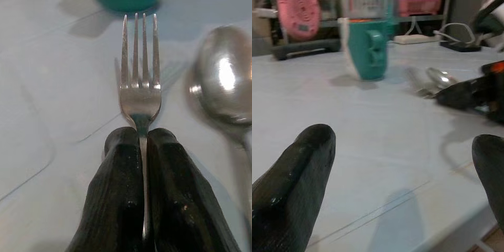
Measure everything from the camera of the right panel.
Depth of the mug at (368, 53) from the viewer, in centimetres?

Around 34.3 centimetres

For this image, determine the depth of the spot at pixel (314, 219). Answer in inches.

Around 3.1 inches

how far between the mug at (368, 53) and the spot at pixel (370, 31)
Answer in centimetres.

Around 3.2 centimetres

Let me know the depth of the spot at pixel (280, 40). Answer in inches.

Around 28.6 inches

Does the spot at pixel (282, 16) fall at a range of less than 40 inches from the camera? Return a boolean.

True

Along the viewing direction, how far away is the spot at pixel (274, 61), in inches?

Around 23.5 inches

